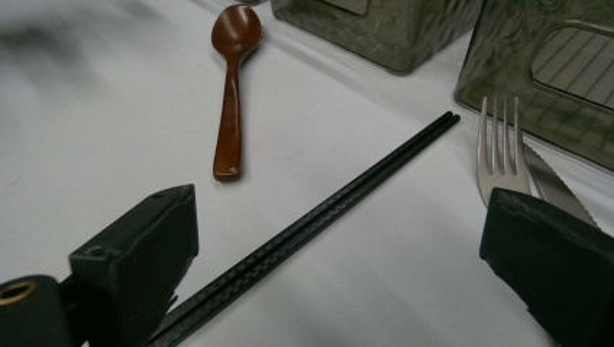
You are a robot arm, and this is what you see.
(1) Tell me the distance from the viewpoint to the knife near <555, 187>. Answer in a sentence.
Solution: It's roughly 152 mm from the lens.
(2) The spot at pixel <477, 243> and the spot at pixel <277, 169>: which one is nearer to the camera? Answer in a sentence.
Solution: It's the spot at pixel <477, 243>.
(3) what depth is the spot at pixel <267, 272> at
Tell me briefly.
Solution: Approximately 138 mm.
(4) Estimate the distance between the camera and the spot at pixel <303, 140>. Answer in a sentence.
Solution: The depth is 188 mm.
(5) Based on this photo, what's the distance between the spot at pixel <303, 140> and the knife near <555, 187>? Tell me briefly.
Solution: 131 mm or so.
